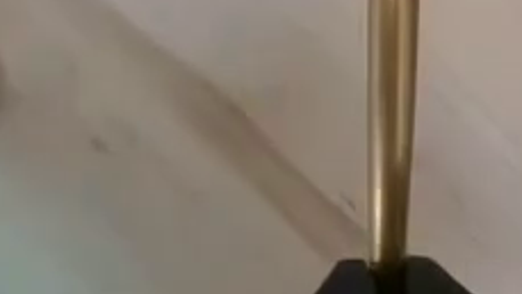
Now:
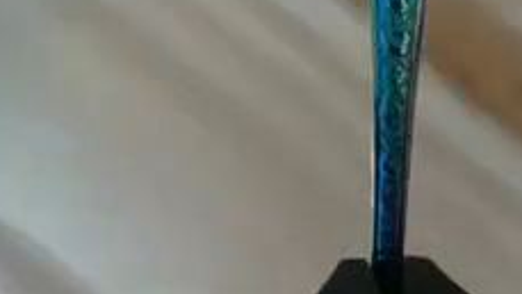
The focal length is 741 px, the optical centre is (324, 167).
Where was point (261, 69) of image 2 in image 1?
out of view
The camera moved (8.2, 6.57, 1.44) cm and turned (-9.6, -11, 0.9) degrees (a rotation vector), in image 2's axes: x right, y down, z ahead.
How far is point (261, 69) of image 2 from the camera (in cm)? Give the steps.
Same point in image 1: out of view, so can't triangulate
Depth by eye: about 14.0 cm
